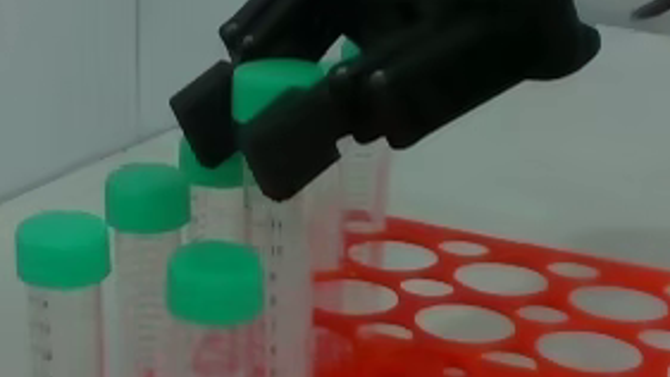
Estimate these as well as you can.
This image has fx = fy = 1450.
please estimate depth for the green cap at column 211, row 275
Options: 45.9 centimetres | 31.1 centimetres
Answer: 31.1 centimetres
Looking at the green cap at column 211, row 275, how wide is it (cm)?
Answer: 2.1 centimetres
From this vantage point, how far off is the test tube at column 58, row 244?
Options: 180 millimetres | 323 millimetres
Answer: 323 millimetres
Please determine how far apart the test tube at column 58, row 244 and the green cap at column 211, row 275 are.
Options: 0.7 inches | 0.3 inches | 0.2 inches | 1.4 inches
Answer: 1.4 inches
